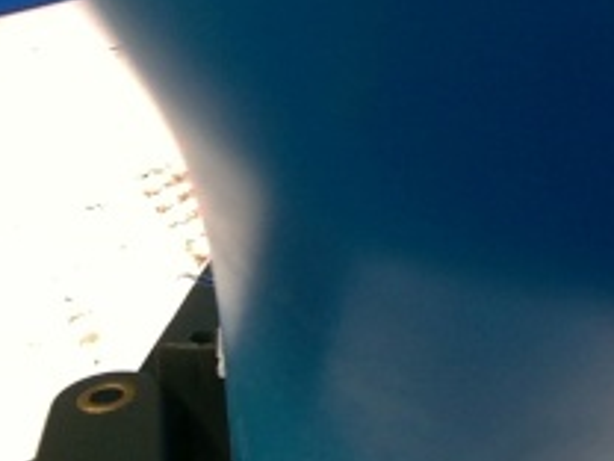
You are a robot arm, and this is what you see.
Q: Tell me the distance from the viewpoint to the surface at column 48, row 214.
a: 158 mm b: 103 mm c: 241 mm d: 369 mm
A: c
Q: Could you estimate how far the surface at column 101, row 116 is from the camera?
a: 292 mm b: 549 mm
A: a
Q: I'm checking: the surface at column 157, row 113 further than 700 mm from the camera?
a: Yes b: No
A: b
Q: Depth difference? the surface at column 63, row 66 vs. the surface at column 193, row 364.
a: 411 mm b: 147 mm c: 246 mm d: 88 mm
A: c
